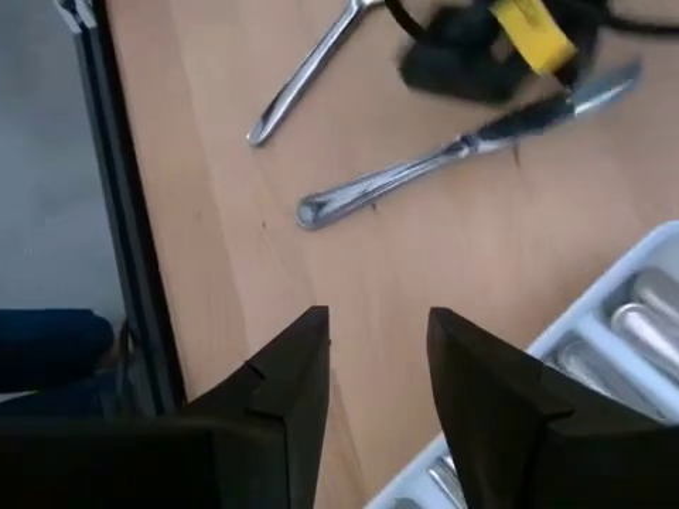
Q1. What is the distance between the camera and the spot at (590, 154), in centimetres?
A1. 25.6 cm from the camera.

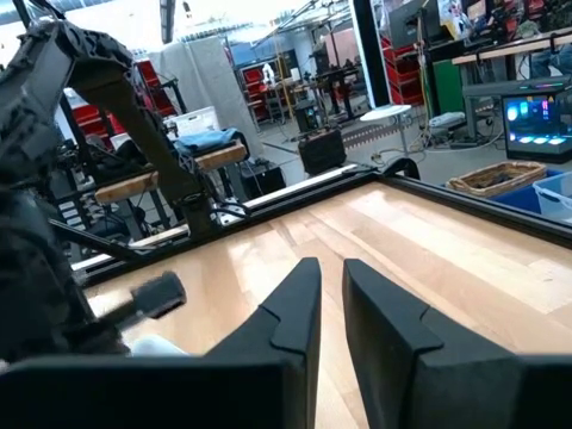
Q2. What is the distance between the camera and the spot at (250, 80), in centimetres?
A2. 453.1 cm from the camera.

